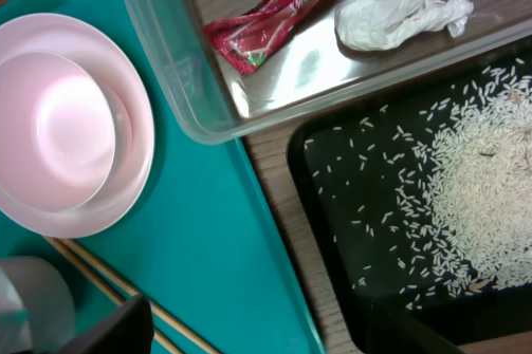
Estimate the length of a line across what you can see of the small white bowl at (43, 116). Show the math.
Physical size ≈ 12.8 cm
Edges: (17, 55), (73, 207)
Apparent size = √((73 - 17)² + (207 - 55)²) = 162 px
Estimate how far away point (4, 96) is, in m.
0.283
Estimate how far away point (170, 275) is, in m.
0.314
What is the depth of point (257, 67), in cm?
26.4
